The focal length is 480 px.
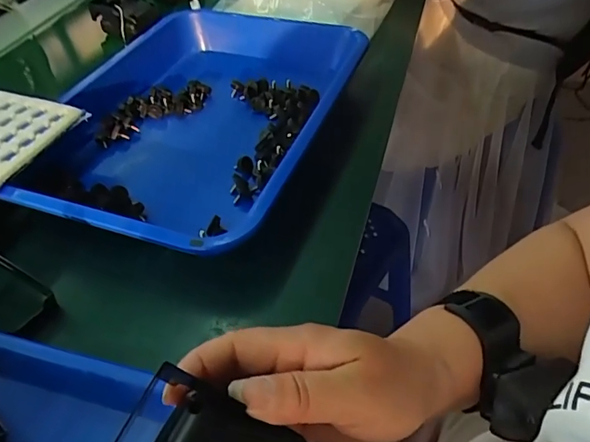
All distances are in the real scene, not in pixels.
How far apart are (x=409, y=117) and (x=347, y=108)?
41.5 cm

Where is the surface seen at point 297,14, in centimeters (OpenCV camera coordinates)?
(0.3, -28.9, 67.0)

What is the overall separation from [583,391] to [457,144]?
2.852ft

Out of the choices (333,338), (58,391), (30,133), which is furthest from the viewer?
(30,133)

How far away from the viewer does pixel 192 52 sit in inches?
24.86

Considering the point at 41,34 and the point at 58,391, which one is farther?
the point at 41,34

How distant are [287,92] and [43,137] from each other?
251 mm

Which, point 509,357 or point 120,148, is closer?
point 509,357

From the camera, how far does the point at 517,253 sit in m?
0.347

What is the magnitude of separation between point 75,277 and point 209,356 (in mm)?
260

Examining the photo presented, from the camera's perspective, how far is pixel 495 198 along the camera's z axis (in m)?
1.094

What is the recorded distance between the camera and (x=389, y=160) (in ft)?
3.483

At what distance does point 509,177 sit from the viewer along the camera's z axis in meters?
1.058

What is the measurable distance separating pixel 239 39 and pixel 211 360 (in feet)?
1.609

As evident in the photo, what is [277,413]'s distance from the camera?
0.206 meters

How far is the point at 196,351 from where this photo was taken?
8.93 inches

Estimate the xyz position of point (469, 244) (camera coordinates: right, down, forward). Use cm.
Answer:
(43.2, 5.8, 118.2)

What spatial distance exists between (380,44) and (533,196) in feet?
2.339

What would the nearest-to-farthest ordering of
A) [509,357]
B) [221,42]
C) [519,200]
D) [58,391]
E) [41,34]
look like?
[509,357] → [58,391] → [221,42] → [41,34] → [519,200]

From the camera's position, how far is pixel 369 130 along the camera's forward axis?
580 millimetres

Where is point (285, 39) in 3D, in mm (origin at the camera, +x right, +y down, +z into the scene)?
(-12, -220, 579)

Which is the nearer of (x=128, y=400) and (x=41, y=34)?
(x=128, y=400)

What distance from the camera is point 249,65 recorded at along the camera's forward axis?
619 millimetres
